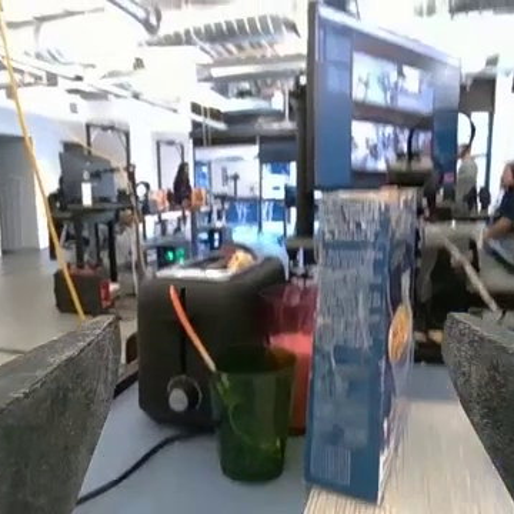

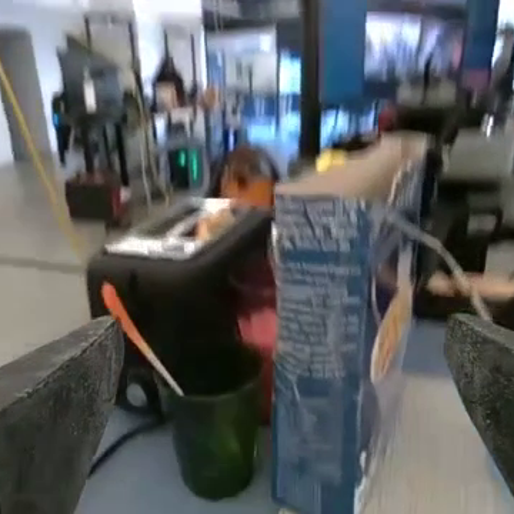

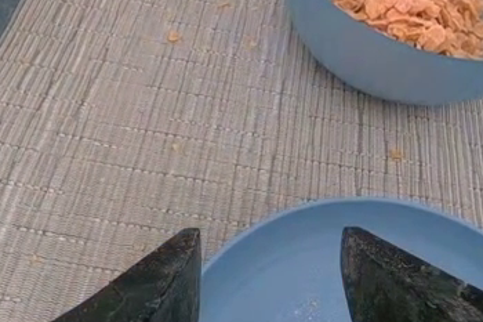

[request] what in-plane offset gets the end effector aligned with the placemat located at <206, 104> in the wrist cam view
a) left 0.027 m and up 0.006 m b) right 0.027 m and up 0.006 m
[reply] a
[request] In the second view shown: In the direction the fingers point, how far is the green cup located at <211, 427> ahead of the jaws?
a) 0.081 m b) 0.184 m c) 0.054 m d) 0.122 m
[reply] b
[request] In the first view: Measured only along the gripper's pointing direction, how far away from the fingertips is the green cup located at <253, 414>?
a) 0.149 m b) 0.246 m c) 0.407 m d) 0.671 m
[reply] b
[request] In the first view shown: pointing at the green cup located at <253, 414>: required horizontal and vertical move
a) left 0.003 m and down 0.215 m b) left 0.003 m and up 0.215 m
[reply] a
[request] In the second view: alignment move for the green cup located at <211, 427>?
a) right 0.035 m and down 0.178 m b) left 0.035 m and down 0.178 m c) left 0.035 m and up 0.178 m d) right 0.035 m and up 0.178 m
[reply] b
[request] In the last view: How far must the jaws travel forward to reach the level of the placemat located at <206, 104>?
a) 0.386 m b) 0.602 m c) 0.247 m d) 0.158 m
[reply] d
